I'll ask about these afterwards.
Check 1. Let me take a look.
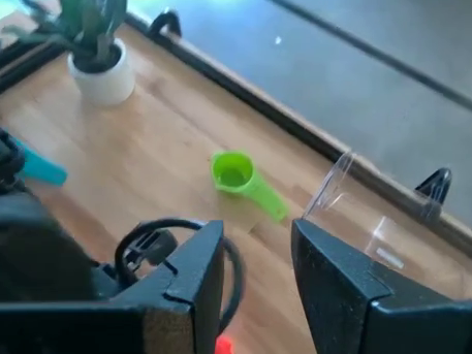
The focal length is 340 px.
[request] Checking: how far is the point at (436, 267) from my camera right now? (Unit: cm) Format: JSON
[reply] {"estimate_cm": 48.7}
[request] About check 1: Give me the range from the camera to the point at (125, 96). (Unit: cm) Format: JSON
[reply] {"estimate_cm": 60.6}
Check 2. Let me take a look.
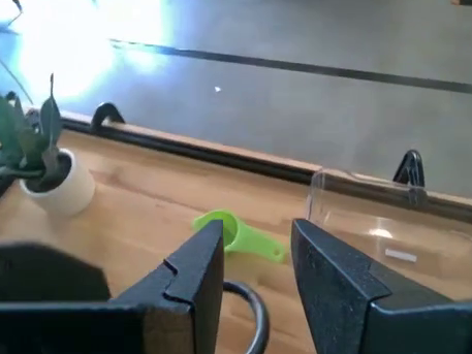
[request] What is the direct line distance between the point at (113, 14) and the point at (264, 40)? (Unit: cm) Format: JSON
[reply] {"estimate_cm": 134.4}
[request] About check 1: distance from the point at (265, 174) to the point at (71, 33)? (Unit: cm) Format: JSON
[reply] {"estimate_cm": 36.6}
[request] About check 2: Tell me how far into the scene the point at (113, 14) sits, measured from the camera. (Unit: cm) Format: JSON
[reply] {"estimate_cm": 267.1}
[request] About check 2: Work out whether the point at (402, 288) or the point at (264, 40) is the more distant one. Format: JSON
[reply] {"estimate": "point at (264, 40)"}
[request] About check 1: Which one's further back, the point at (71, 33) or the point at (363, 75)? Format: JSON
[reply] {"estimate": "point at (363, 75)"}
